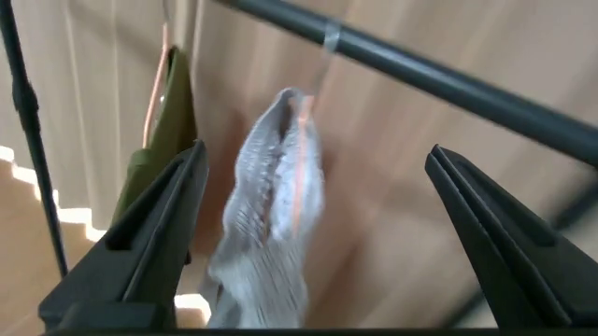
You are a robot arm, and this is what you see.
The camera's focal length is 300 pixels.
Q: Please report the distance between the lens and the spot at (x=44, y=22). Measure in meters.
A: About 0.627 m
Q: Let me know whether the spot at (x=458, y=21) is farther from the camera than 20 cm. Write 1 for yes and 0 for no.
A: 1
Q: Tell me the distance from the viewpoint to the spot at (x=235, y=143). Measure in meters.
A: About 0.614 m
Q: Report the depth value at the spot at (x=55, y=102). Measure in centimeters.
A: About 76.4 cm
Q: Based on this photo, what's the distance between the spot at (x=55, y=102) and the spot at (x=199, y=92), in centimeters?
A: About 46.7 cm
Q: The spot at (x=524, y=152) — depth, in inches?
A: About 17.3 in
